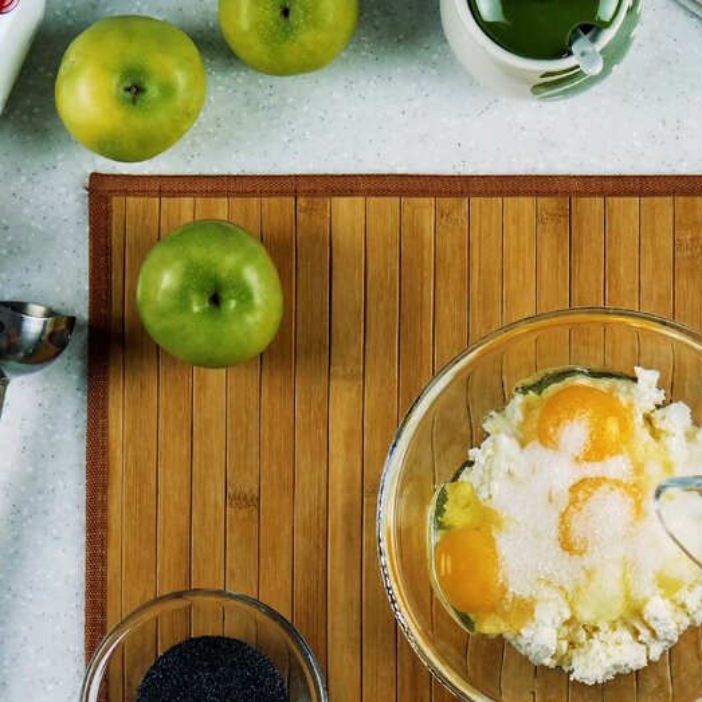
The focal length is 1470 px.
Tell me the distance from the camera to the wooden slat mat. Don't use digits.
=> seventy-one centimetres
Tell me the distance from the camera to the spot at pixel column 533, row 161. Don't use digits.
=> seventy-one centimetres
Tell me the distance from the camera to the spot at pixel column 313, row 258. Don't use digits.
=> seventy-one centimetres
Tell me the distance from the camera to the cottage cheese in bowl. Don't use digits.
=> sixty-three centimetres
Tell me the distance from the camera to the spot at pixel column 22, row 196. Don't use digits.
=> seventy-one centimetres
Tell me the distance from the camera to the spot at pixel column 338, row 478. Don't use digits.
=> seventy-one centimetres
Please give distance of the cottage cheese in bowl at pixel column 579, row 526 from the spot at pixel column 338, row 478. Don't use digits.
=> fourteen centimetres
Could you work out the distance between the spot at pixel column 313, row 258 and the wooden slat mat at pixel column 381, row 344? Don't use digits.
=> five centimetres
